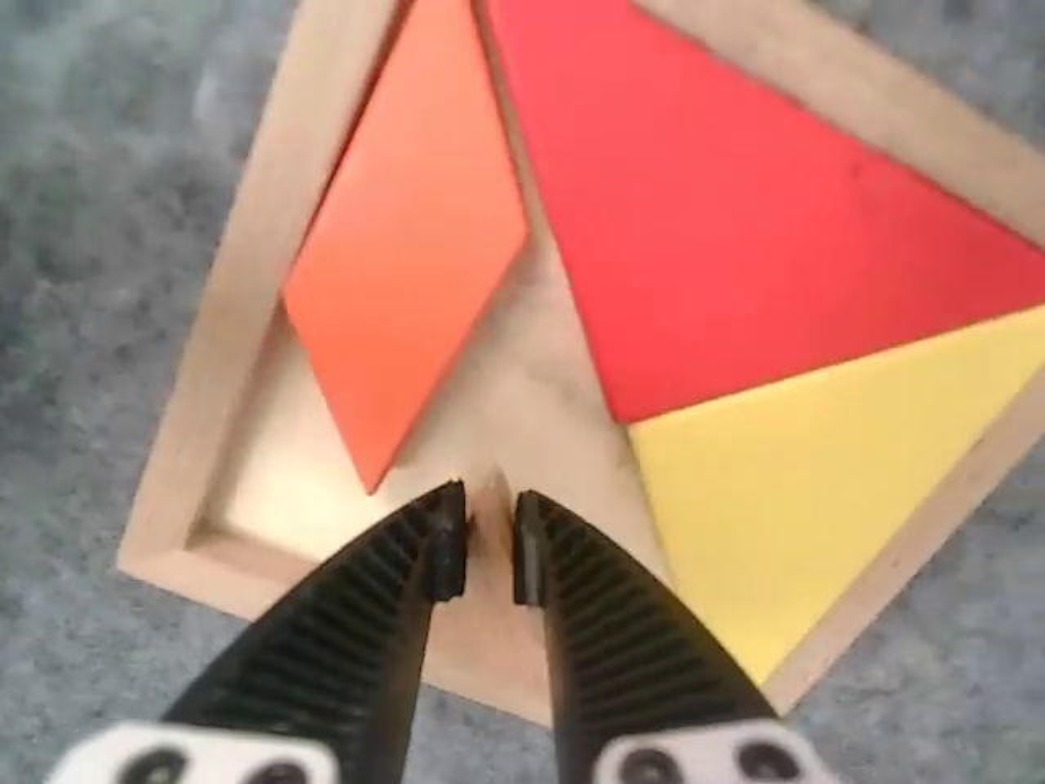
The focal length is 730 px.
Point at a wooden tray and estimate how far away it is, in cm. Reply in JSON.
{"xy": [231, 343], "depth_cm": 10.8}
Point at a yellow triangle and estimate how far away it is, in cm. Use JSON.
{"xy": [800, 492], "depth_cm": 11.7}
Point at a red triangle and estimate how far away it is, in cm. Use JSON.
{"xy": [735, 214], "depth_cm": 9.7}
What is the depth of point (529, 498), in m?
0.122
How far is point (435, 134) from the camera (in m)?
0.094
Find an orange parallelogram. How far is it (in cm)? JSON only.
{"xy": [410, 245], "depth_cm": 10.0}
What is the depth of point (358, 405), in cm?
10.9
